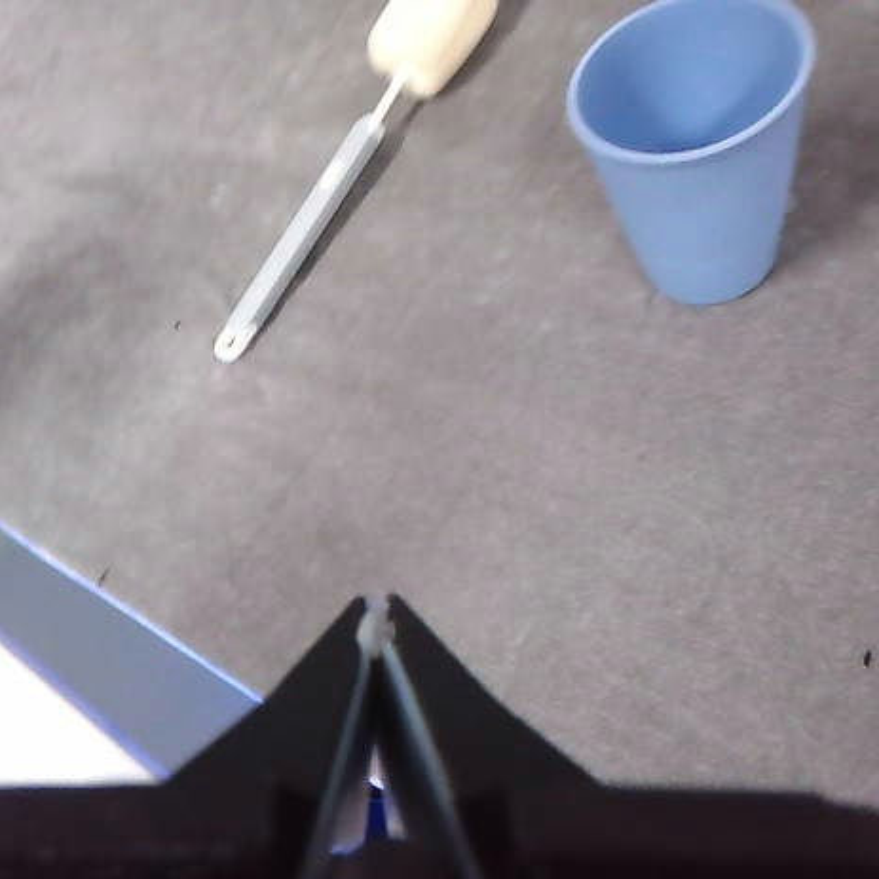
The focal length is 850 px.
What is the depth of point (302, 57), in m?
0.584
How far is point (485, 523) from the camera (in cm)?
38.2
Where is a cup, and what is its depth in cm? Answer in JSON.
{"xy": [686, 99], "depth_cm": 35.3}
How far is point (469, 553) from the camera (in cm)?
37.8
